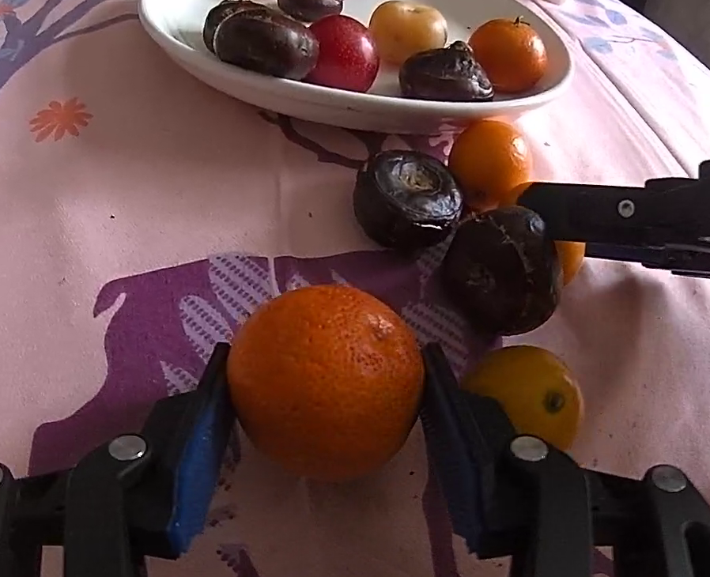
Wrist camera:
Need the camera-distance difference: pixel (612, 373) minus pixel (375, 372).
6.3 centimetres
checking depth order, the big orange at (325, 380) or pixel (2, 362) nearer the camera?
the big orange at (325, 380)
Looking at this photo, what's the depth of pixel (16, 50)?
22.3 centimetres
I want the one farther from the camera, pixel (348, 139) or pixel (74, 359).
pixel (348, 139)
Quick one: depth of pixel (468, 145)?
18.1 centimetres
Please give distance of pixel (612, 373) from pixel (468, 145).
10.3 centimetres
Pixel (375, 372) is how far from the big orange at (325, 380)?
1.1 centimetres
